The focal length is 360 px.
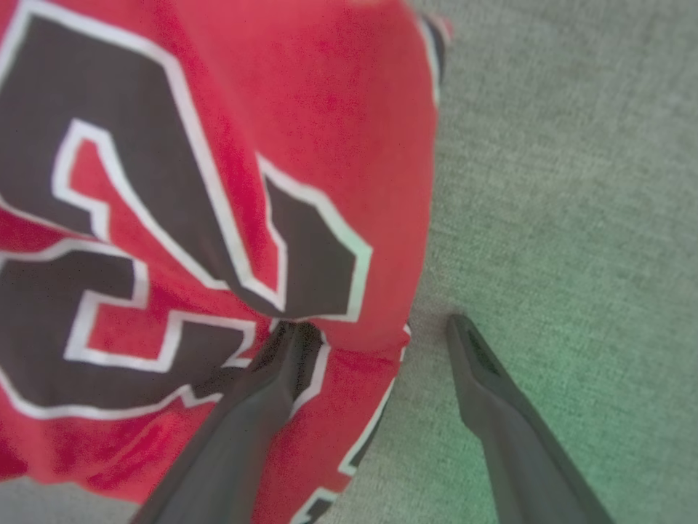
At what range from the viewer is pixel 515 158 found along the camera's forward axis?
0.293 feet

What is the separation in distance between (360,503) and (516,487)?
63 mm

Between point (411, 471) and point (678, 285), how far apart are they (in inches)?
3.39

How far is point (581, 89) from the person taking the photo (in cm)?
8.5

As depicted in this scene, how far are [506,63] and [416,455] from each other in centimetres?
10.7

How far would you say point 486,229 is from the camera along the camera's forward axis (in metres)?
0.092

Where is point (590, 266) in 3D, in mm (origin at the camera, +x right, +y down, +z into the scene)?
(61, 1, 86)

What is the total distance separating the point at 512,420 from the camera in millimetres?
69

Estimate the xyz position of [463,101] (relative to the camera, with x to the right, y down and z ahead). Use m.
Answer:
(0.029, -0.040, 0.091)

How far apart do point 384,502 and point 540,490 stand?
0.204 ft

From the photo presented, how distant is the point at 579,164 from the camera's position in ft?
0.282

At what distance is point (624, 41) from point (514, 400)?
3.46 inches

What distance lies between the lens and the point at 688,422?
0.082m

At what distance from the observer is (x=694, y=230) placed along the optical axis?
0.081 metres

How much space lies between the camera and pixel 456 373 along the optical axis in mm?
87

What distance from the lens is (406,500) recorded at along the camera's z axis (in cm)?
10.2

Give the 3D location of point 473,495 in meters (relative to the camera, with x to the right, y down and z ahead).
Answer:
(0.036, 0.067, 0.097)

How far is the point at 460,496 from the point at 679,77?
12.2 centimetres
